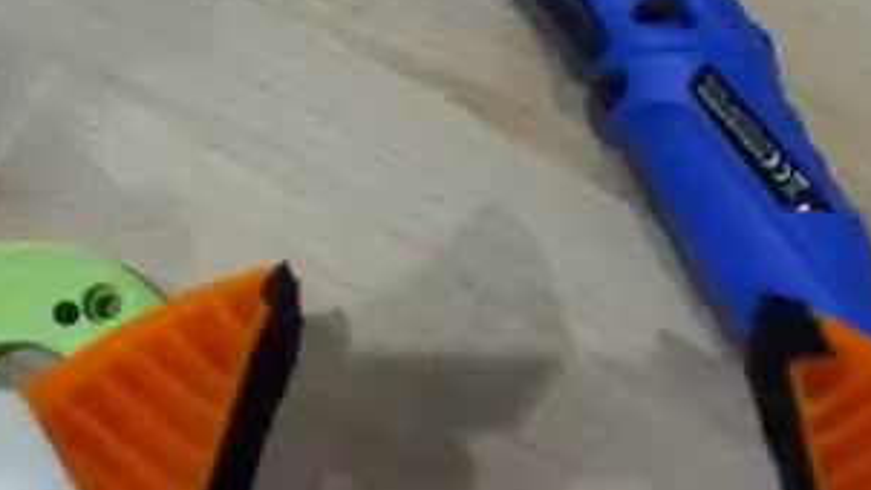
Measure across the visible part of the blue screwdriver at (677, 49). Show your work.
Actual size ≈ 4.8 cm
Edges: (590, 97), (745, 13)
Size in the image = √((745 − 590)² + (97 − 13)²) = 176 px
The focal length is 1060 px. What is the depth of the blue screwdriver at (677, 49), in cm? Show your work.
Distance from the camera = focal length × actual size ÷ size in the image = 1060 × 4.8 ÷ 176 = 28.9 cm
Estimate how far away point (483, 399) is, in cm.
29.9
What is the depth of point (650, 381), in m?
0.310
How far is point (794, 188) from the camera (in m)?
0.280
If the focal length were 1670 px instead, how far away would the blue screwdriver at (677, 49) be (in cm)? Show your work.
Distance from the camera = focal length × actual size ÷ size in the image = 1670 × 4.8 ÷ 176 = 45.5 cm
